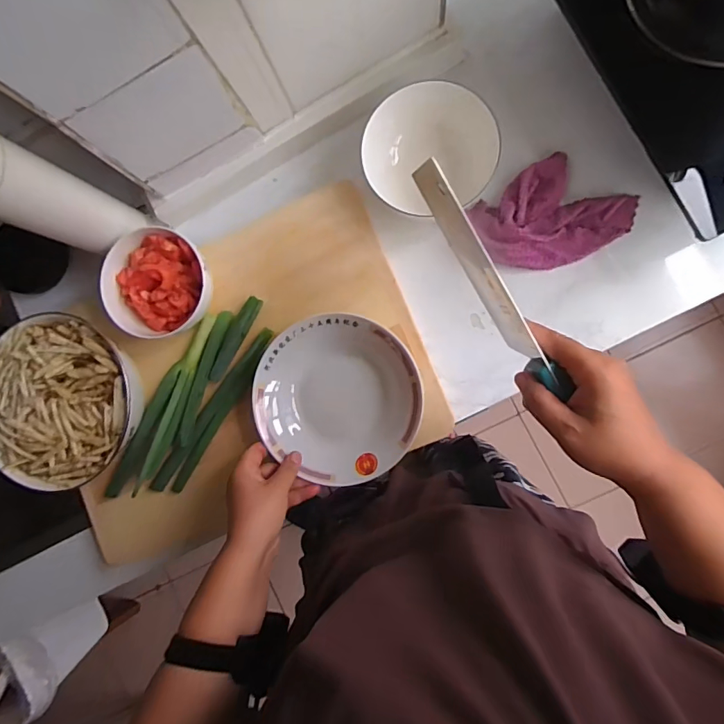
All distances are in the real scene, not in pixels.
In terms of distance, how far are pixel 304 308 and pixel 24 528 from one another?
28.62 inches

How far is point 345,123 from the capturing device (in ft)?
2.03

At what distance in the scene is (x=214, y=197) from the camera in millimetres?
609

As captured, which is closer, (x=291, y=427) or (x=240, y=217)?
(x=291, y=427)

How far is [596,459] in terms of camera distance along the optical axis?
1.106 ft

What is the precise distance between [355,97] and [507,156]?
0.681 feet

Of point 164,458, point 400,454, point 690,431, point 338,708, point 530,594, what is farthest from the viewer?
point 690,431

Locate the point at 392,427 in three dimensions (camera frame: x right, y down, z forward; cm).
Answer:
(3.6, 7.5, 53.1)

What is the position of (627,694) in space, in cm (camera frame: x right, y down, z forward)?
(12.7, 15.9, 22.2)

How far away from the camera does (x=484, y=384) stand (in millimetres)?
582

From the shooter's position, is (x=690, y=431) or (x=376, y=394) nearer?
(x=376, y=394)

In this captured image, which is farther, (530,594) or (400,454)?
(400,454)

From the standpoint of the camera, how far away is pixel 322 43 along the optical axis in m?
0.48

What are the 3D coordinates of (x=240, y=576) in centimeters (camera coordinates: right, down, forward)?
(-11.5, 20.3, 43.6)

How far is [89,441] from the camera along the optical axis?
52.7 cm

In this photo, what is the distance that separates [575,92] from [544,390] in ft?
1.54

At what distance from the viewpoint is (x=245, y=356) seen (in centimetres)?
57.8

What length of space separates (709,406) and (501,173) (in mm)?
1381

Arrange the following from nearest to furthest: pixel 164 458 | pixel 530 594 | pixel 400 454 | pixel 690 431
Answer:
pixel 530 594
pixel 400 454
pixel 164 458
pixel 690 431

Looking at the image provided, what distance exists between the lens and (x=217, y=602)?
42.2cm

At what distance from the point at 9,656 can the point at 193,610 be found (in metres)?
0.62

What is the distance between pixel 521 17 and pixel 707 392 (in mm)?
1370

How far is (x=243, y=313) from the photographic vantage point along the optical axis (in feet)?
1.88
